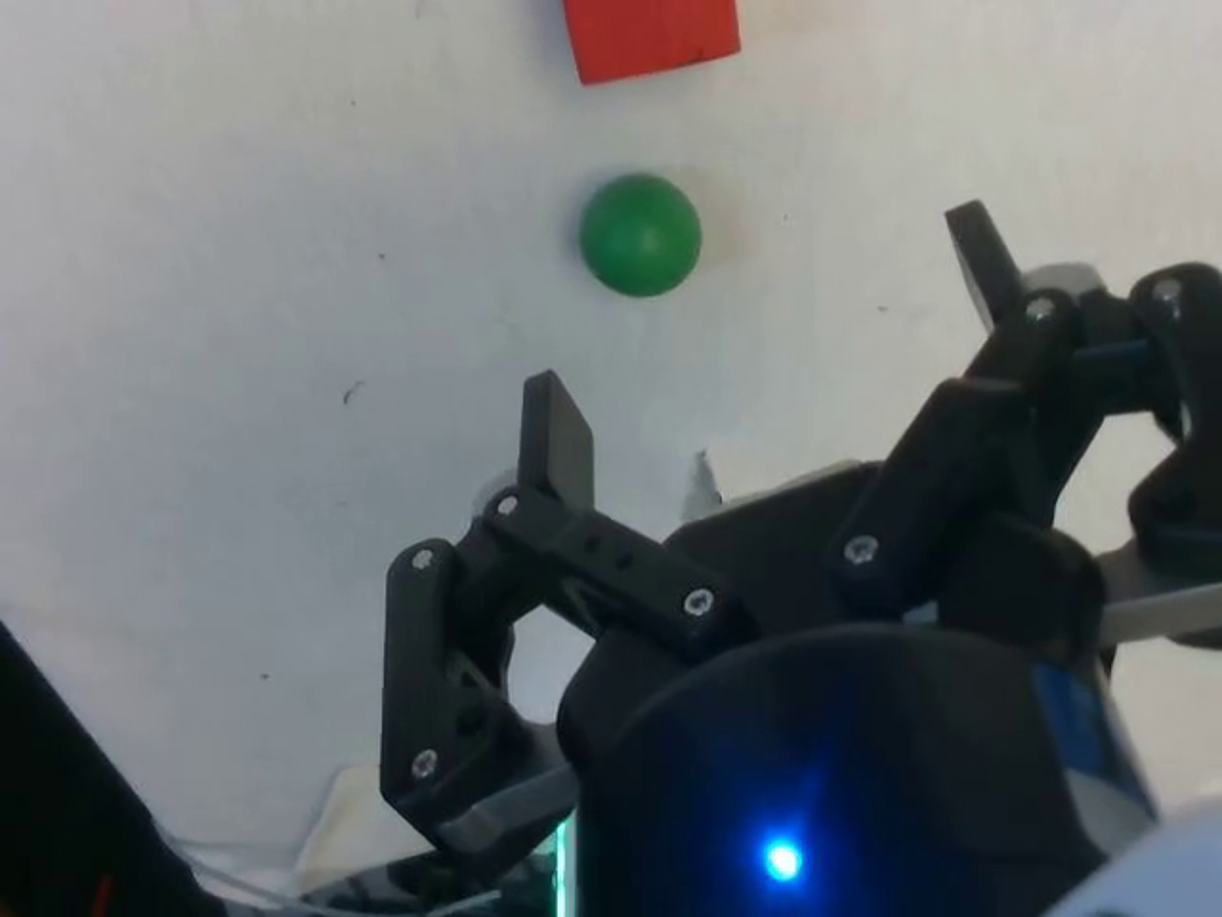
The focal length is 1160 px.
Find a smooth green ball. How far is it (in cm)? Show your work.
Location: (638, 224)
Endpoints: (597, 192), (682, 278)
Size in pixels = √((682 - 597)² + (278 - 192)²) = 121 px
Physical size ≈ 4.2 cm
Distance from the camera = focal length × physical size / size in pixels = 1160 × 4.2 / 121 = 40.3 cm
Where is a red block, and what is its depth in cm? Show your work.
Location: (621, 37)
Endpoints: (571, 42), (739, 42)
Size in pixels = 739 - 571 = 168 px
Physical size ≈ 5.0 cm
Distance from the camera = focal length × physical size / size in pixels = 1160 × 5.0 / 168 = 34.5 cm
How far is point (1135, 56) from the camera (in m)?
0.40
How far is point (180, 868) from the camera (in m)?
0.81
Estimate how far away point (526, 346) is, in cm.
48.1
